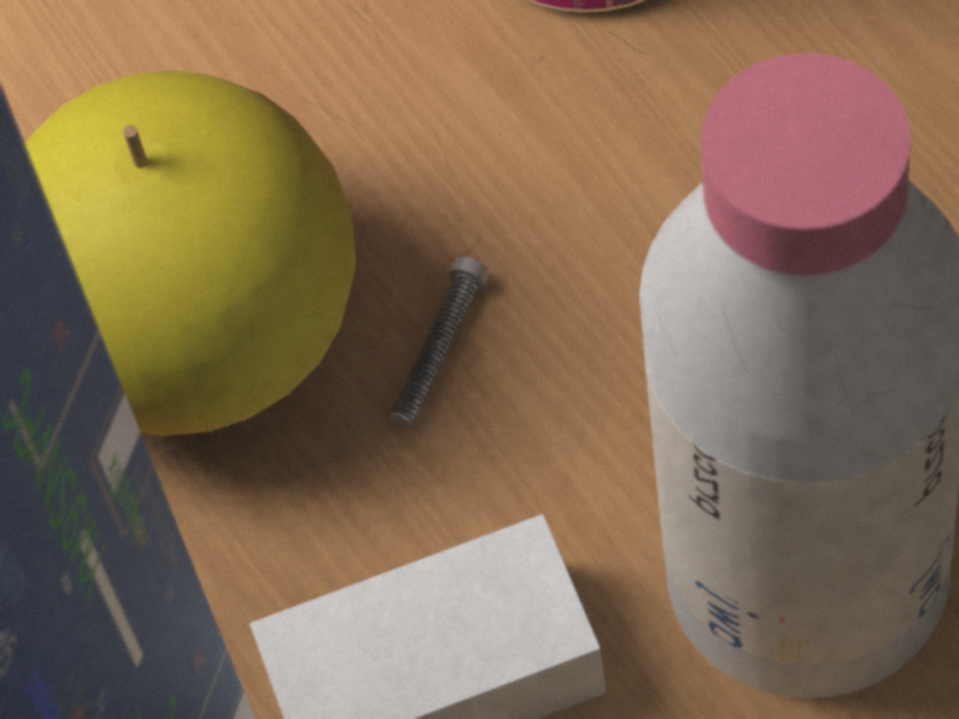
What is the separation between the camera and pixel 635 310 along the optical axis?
60.6 cm

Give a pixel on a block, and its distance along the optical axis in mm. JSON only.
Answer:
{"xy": [441, 638], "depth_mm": 555}

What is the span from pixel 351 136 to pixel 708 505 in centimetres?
15.3

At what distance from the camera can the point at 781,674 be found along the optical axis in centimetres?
55.6

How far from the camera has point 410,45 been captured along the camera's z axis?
64.1cm

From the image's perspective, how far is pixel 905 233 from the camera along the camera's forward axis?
0.466 metres

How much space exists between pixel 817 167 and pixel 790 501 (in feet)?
0.223

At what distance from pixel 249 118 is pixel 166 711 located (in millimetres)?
126

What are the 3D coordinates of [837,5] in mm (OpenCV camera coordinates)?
(72, -71, 636)

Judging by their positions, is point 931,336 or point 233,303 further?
point 233,303

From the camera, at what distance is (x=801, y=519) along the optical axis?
19.72 inches

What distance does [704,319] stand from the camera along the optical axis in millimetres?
474

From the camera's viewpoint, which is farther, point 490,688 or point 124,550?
point 490,688

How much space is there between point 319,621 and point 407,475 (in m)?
0.045

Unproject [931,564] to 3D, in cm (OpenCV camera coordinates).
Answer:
(7.7, 3.5, 53.8)

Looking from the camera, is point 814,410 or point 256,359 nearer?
point 814,410

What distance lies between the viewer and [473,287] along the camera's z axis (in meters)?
0.606

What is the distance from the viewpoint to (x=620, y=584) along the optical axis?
0.578 meters
